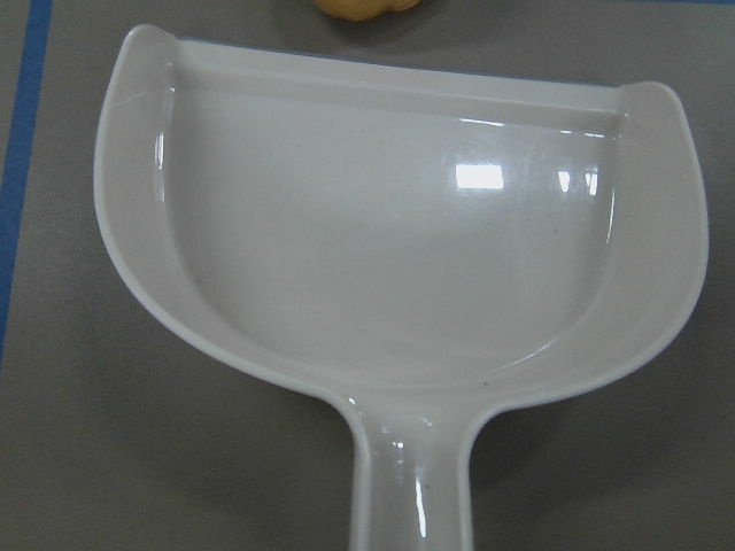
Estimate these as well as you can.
What's the range from the camera to the surface at (312,305)? Answer in a sentence. The depth at the surface at (312,305) is 21.9 cm.
Compare the depth of the surface at (634,458) and the surface at (512,400). Which is farther? Answer in a sentence. In terms of distance to the camera, between the surface at (634,458) and the surface at (512,400) the larger belongs to the surface at (634,458).
Let me know the depth of the surface at (399,484). Answer in a sentence. In camera coordinates, the surface at (399,484) has a depth of 14.9 cm.
camera-to-surface at (586,71) minus camera-to-surface at (311,226)? Answer in a sentence. The camera's distance to the surface at (586,71) is greater than its distance to the surface at (311,226) by 3.8 cm.
